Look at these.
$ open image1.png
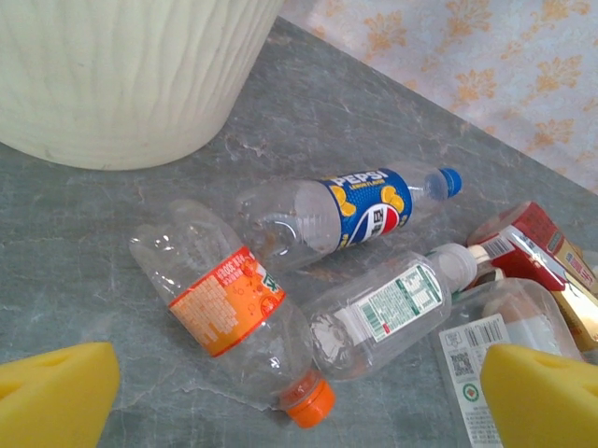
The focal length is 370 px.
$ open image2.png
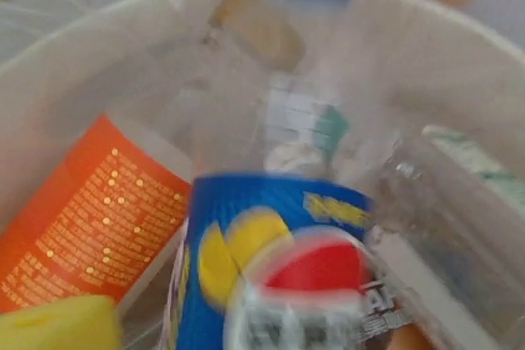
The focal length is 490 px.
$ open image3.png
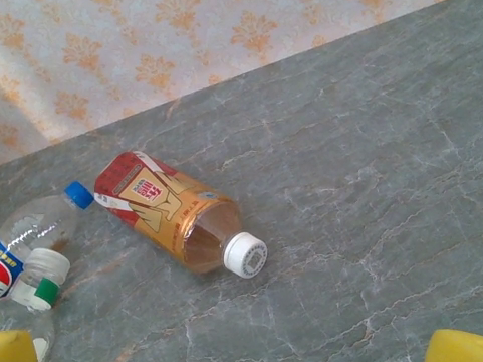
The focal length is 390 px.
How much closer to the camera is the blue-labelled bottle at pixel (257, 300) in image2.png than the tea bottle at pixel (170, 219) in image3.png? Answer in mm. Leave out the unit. 183
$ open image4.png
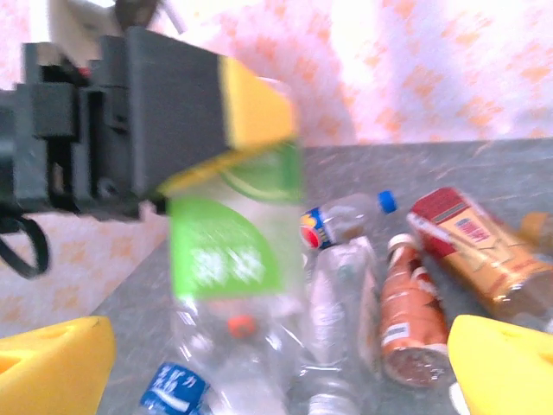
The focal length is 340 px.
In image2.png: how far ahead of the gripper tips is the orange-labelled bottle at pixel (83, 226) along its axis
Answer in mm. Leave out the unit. 75
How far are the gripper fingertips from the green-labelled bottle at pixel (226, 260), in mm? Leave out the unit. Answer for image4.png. 45
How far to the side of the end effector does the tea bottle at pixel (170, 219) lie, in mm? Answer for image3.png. left by 46
